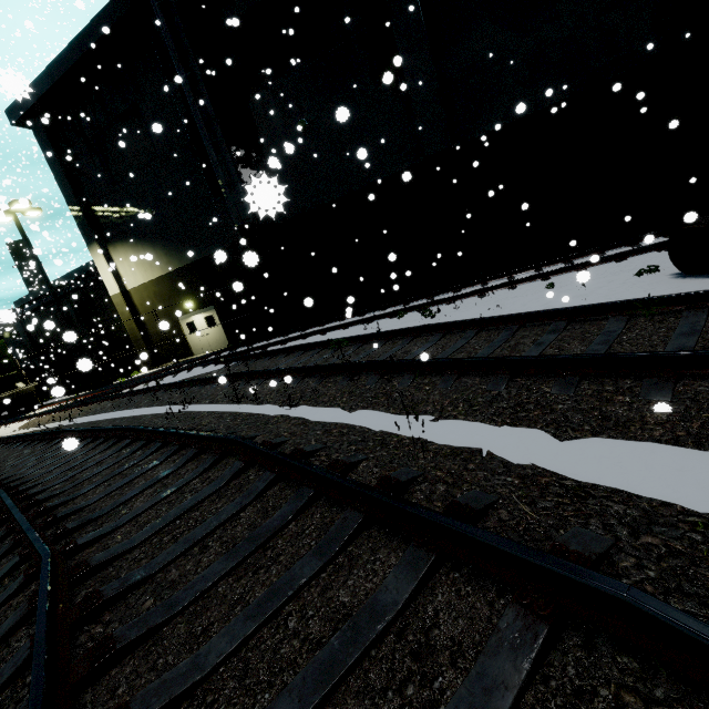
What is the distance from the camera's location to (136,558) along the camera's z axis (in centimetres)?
329

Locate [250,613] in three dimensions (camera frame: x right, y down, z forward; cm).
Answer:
(-66, 165, 226)

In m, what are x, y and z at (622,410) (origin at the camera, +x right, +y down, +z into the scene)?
(2.39, 0.50, 3.17)

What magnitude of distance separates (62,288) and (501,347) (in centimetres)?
4913

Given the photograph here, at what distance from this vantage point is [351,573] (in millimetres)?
2375

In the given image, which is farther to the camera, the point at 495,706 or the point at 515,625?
the point at 515,625

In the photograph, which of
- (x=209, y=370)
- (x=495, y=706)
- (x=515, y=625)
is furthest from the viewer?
(x=209, y=370)

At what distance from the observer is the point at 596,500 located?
2.37 m

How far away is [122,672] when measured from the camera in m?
2.18

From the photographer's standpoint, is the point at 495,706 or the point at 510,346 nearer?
the point at 495,706

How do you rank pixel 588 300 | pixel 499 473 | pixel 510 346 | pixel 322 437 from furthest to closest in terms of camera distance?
pixel 588 300
pixel 510 346
pixel 322 437
pixel 499 473

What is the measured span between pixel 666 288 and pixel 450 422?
17.1 ft

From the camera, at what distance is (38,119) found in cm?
1928

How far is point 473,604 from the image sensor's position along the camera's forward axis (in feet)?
6.29

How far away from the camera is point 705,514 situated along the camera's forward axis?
2.07m

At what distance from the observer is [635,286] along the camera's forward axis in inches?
273

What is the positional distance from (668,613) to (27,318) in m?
40.3

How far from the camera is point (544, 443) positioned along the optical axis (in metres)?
3.18

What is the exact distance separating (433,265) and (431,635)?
13658mm

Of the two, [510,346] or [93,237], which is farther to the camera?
[93,237]

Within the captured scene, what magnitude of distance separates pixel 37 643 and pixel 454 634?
8.55 ft

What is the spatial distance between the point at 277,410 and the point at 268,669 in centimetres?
476

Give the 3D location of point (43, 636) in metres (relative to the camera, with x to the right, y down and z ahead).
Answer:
(-2.02, 1.83, 2.30)
